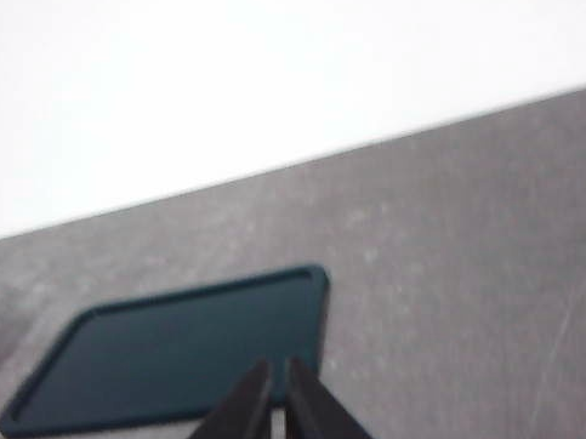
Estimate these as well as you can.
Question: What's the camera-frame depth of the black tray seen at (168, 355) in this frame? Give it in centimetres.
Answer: 43.8

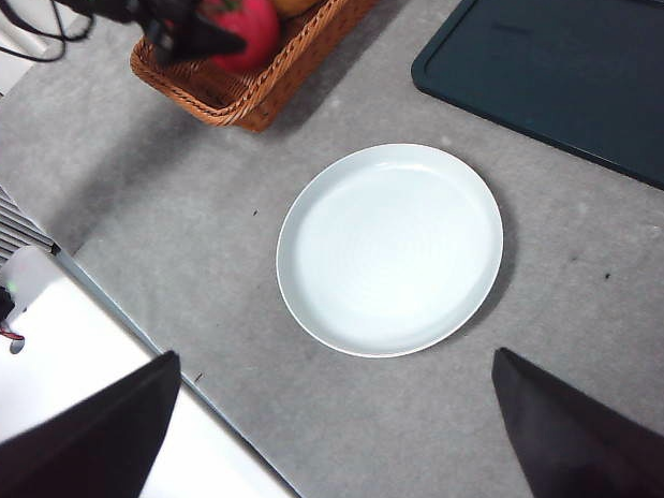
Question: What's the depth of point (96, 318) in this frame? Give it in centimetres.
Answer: 48.1

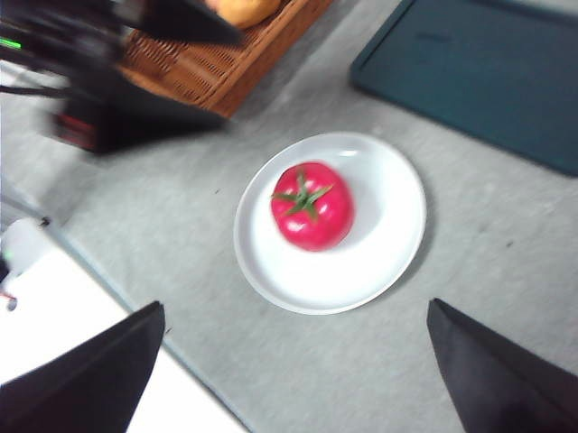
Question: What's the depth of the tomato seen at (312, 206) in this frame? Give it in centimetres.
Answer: 34.3

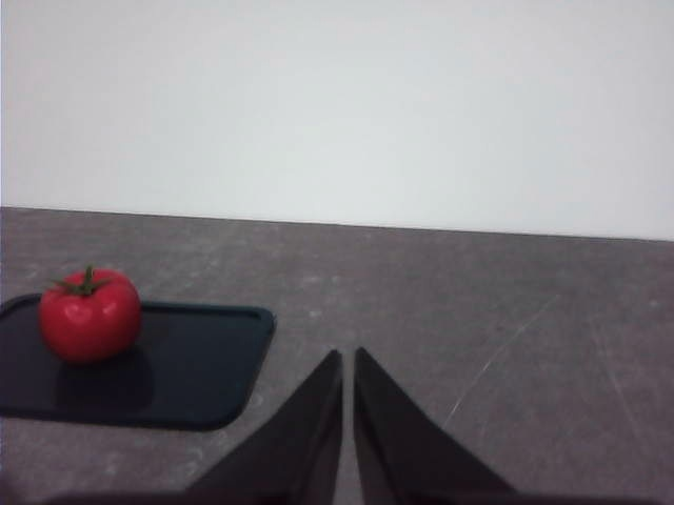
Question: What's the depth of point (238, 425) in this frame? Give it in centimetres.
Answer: 33.9

